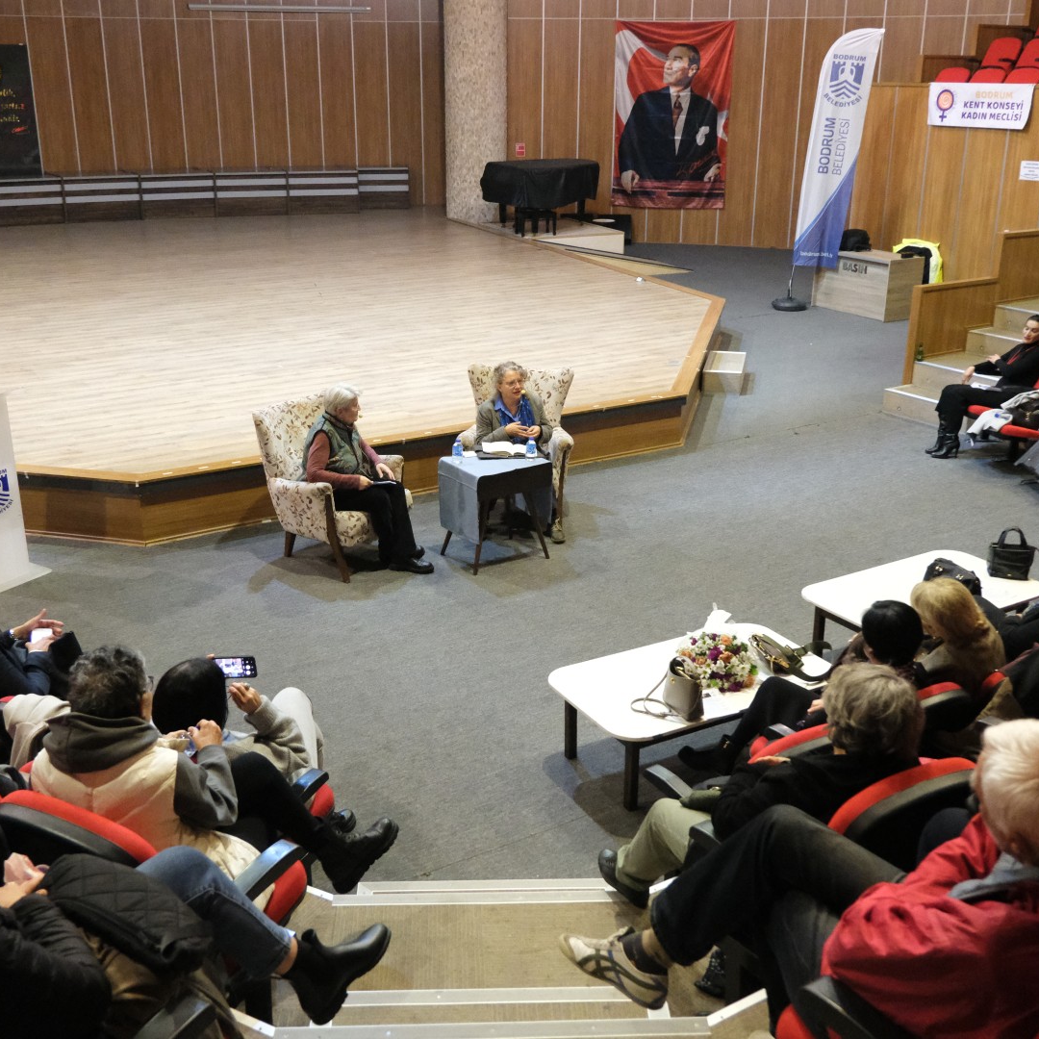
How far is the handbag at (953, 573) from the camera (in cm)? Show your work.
Opposite edges: (925, 568), (981, 585)
Actual size ≈ 31.2 cm
Size in pixels = √((981 − 925)² + (585 − 568)²) = 59 px
Focal length ≈ 1210 px
Depth = focal length × actual size / size in pixels = 1210 × 31.2 / 59 = 639.9 cm
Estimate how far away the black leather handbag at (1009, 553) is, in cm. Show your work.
Opposite edges: (1014, 526), (1014, 579)
Actual size ≈ 29.1 cm
Size in pixels = 579 − 526 = 53 px
Depth = focal length × actual size / size in pixels = 1210 × 29.1 / 53 = 664.4 cm
